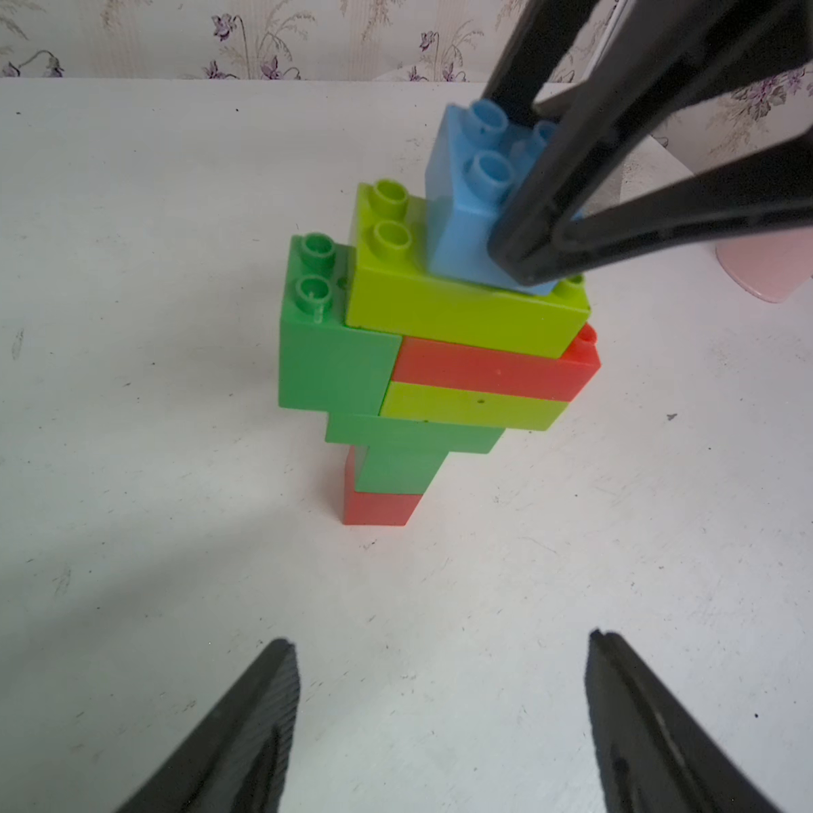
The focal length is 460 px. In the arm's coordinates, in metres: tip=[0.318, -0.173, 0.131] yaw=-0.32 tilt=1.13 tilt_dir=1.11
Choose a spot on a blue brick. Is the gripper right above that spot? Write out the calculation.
Blue brick: pixel (459, 205)
Where the gripper would land: (368, 712)
Error right in the image ≈ -0.014 m, ignoring height (the point only appears right of the landing spot because of the viewpoint)
Error up in the image ≈ 0.059 m
Image right, in the arm's axes = (cos(yaw), sin(yaw)) = (cos(-0.32), sin(-0.32)) = (0.949, -0.315)
Image up, in the arm's axes = (-sin(yaw), cos(yaw)) = (0.315, 0.949)
Move = error right · image right + error up · image up = -0.014 · (0.949, -0.315) + 0.059 · (0.315, 0.949) = (0.005, 0.060) m
Target = tip + move = (0.318, -0.173) + (0.005, 0.060) = (0.323, -0.113) m
Length of the move = √(0.005² + 0.060²) = 0.060 m
Lined up (within 0.02 m)? 0.060 ≥ 0.02, so no
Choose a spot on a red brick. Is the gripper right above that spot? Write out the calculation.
Red brick: pixel (377, 507)
Where the gripper would land: (368, 712)
Error right in the image ≈ -0.007 m
Error up in the image ≈ 0.074 m
Image right, in the arm's axes = (cos(yaw), sin(yaw)) = (cos(-0.32), sin(-0.32)) = (0.949, -0.315)
Image up, in the arm's axes = (-sin(yaw), cos(yaw)) = (0.315, 0.949)
Move = error right · image right + error up · image up = -0.007 · (0.949, -0.315) + 0.074 · (0.315, 0.949) = (0.017, 0.072) m
Target = tip + move = (0.318, -0.173) + (0.017, 0.072) = (0.335, -0.101) m
Length of the move = √(0.017² + 0.072²) = 0.074 m
Lined up (within 0.02 m)? 0.074 ≥ 0.02, so no
